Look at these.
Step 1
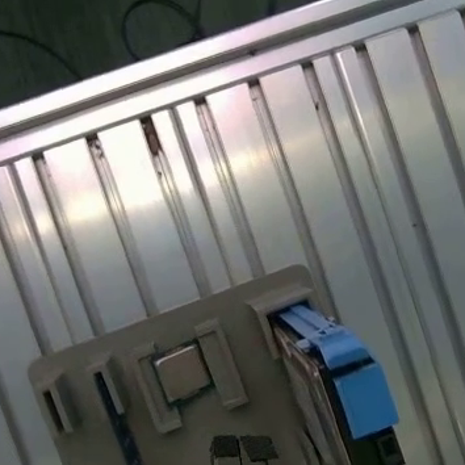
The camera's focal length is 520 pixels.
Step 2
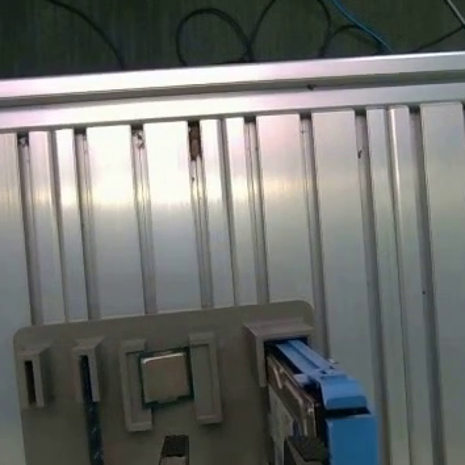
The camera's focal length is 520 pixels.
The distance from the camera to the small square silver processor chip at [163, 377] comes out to 0.351 metres.
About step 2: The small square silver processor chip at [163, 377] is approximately 0.031 metres in width.
